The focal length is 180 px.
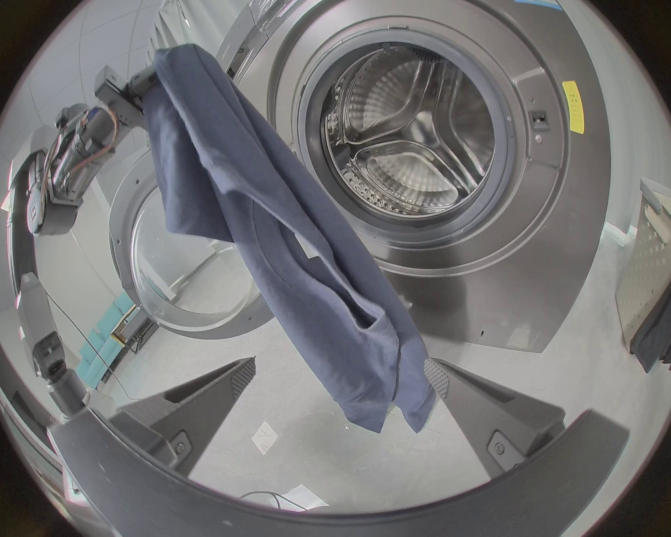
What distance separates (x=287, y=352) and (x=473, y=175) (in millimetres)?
825

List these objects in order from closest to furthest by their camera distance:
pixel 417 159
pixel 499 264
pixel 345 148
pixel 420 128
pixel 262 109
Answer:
1. pixel 499 264
2. pixel 262 109
3. pixel 420 128
4. pixel 417 159
5. pixel 345 148

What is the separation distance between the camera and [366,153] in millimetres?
526

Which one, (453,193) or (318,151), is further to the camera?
(453,193)

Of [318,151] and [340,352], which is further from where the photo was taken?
[318,151]

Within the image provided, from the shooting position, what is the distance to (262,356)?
662 millimetres

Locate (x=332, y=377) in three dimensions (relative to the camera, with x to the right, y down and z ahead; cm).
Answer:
(-0.6, 15.7, 23.6)

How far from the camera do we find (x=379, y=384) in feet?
0.907

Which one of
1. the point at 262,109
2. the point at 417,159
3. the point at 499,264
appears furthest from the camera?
the point at 417,159

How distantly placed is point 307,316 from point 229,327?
0.231 meters

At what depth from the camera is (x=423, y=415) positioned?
285mm

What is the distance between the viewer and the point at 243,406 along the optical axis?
501 mm

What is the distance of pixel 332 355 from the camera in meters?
0.228

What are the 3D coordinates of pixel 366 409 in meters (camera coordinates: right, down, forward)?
(0.060, 0.284, 0.305)

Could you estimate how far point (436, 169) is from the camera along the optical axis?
428 mm

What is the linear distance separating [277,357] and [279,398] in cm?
16.6

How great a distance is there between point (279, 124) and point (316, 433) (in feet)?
2.325

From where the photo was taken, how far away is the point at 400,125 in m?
0.397

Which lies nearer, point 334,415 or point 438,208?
point 334,415

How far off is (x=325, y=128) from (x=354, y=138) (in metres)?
0.247

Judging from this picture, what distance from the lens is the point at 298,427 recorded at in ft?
1.286

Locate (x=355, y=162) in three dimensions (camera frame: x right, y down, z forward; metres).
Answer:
(0.064, -0.360, 0.563)

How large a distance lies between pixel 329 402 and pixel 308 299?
405mm
